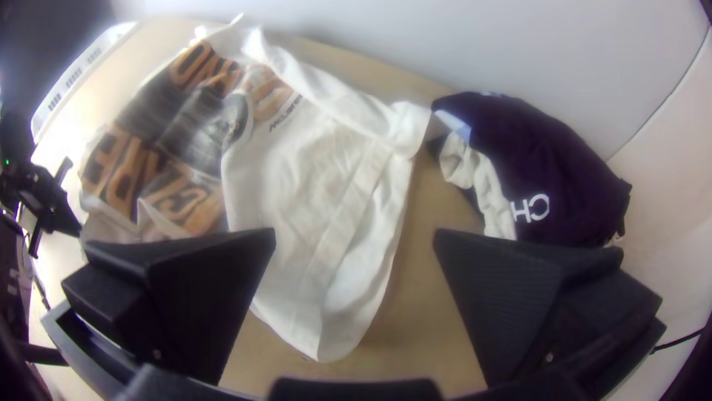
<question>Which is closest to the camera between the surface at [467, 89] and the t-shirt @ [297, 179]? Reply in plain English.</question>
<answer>Looking at the surface at [467, 89] and the t-shirt @ [297, 179], what sits nearer the lens is the t-shirt @ [297, 179].</answer>
